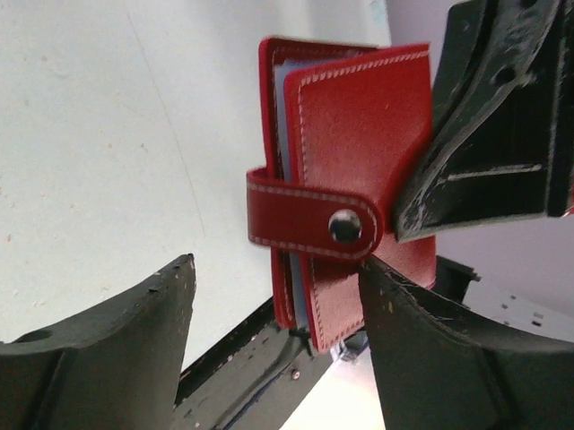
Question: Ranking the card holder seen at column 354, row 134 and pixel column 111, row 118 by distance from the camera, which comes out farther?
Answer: pixel column 111, row 118

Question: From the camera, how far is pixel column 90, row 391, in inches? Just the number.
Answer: 2.7

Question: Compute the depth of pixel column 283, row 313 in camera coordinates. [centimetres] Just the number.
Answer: 14.2

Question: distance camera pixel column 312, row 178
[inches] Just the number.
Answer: 4.9

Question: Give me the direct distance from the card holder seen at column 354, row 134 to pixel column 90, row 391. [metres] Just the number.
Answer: 0.105

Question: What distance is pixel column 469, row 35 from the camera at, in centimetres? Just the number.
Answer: 18.0

